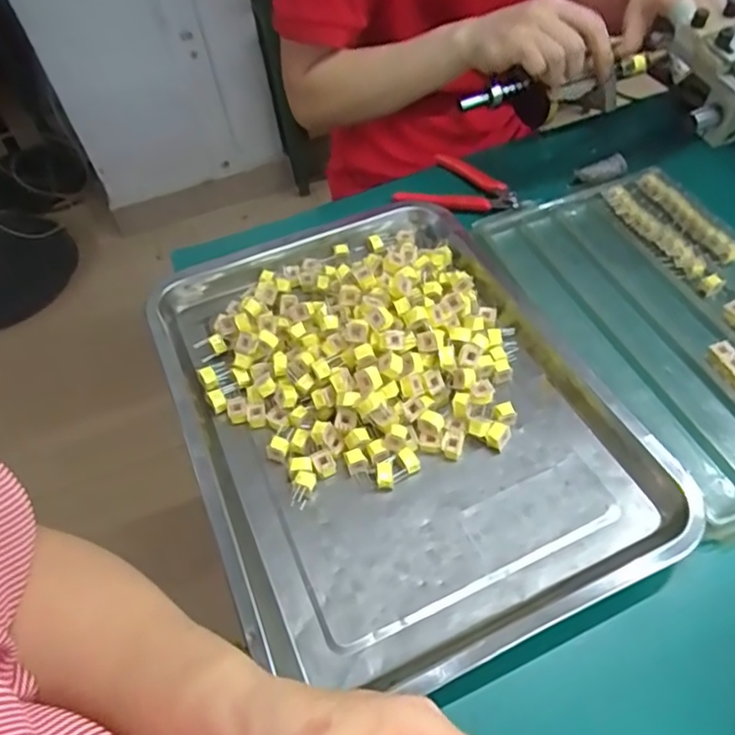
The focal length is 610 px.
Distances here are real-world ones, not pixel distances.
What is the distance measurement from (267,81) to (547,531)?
1.67 m

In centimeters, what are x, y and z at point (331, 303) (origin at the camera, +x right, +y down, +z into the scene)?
(-2.9, -5.3, 50.1)

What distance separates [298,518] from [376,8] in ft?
1.80

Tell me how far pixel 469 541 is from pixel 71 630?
0.766 feet

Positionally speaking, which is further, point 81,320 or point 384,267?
point 81,320

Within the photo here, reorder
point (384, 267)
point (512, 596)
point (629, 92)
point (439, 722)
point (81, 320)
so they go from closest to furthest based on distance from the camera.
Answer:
point (439, 722)
point (512, 596)
point (384, 267)
point (629, 92)
point (81, 320)

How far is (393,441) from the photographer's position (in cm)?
42.2

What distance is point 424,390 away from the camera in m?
0.45

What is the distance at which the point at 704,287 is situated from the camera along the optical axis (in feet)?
1.66

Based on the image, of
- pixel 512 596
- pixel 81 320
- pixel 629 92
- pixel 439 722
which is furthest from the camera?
pixel 81 320

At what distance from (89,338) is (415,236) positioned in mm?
1417

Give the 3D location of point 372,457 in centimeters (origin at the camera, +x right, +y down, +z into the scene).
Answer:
(0.4, 6.3, 42.9)

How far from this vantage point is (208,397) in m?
0.47

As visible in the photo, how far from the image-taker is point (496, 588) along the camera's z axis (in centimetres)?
37.3

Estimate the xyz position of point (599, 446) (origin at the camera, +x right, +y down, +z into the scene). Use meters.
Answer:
(0.162, 0.055, 0.426)

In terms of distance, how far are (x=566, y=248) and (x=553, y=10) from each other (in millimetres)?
193

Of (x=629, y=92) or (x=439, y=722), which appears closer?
(x=439, y=722)

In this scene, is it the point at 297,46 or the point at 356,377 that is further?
the point at 297,46

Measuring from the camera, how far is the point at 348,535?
0.41 metres

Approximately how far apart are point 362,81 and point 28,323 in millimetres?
1422

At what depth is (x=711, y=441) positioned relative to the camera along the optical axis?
0.45m

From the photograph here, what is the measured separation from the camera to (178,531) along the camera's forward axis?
123.5 centimetres

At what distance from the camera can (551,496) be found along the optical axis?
41.0cm
